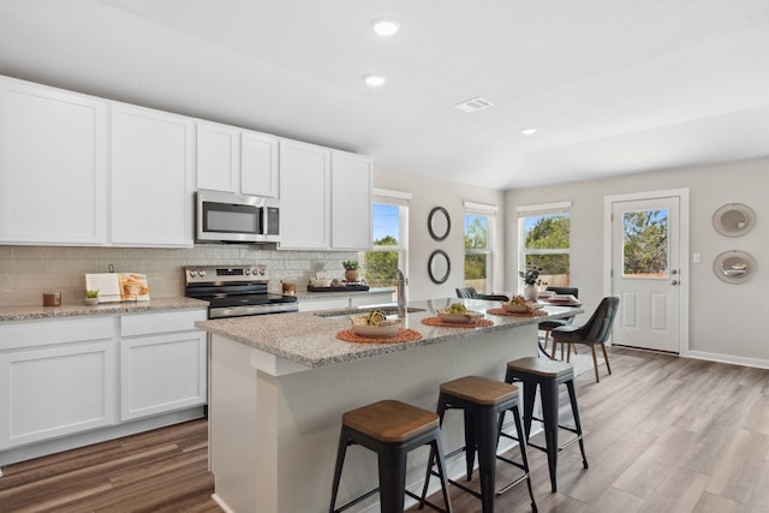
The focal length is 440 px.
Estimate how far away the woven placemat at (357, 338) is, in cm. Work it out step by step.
Edges: (335, 337), (422, 335)
Actual size ~ 36.2 cm
Size in the image = sqrt((422 - 335)**2 + (337 - 335)**2) = 87 px
Depth = focal length * actual size / size in the image = 440 * 36.2 / 87 = 183.1 cm
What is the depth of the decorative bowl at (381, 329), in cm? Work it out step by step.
Edges: (350, 324), (402, 327)
Actual size ~ 21.4 cm
Size in the image = sqrt((402 - 350)**2 + (327 - 324)**2) = 52 px
Depth = focal length * actual size / size in the image = 440 * 21.4 / 52 = 181.1 cm
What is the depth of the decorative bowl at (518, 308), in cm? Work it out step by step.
Edges: (502, 308), (540, 308)
Actual size ~ 22.3 cm
Size in the image = 540 - 502 = 38 px
Depth = focal length * actual size / size in the image = 440 * 22.3 / 38 = 258.2 cm
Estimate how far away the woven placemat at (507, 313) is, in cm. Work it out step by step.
Edges: (486, 312), (547, 314)
Actual size ~ 36.4 cm
Size in the image = sqrt((547 - 486)**2 + (314 - 312)**2) = 61 px
Depth = focal length * actual size / size in the image = 440 * 36.4 / 61 = 262.6 cm
